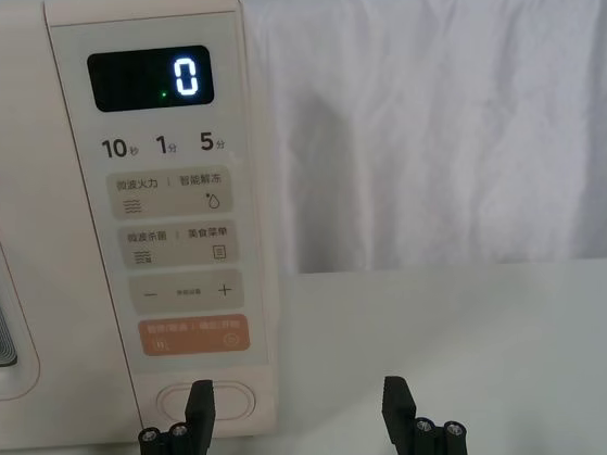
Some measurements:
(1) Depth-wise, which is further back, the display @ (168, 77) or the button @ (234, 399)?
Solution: button
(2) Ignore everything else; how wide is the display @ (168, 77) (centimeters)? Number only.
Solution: 2.4
